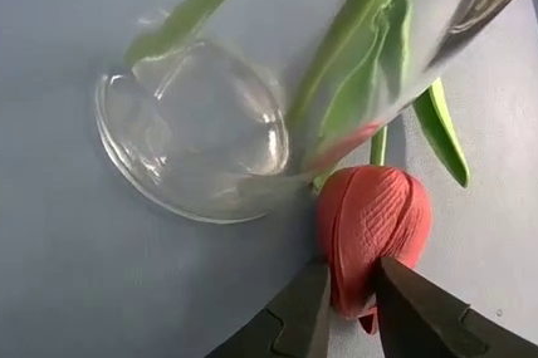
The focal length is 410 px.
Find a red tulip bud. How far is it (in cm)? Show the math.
Location: (371, 231)
Edges: (317, 209), (412, 267)
Size in the image = sqrt((412 - 317)**2 + (267 - 209)**2) = 111 px
Actual size ~ 3.0 cm
Distance from the camera = focal length * actual size / size in the image = 410 * 3.0 / 111 = 11.1 cm
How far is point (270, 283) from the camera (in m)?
0.11
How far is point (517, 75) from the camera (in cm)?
22.6
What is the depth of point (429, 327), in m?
0.07
